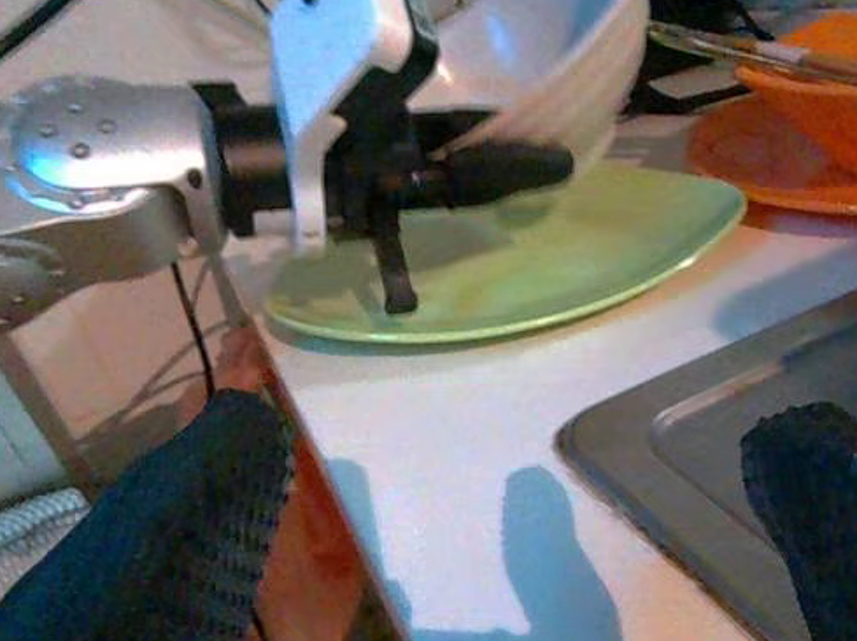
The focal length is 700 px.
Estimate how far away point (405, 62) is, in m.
0.20
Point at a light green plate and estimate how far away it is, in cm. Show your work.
Pixel: (530, 261)
Endpoints: (278, 320), (743, 201)
Size in the image = √((743 - 278)² + (320 - 201)²) = 480 px
True size ≈ 21.3 cm
Depth = focal length × true size / size in the image = 700 × 21.3 / 480 = 31.1 cm
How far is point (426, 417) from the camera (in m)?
0.25
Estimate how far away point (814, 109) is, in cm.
31.5
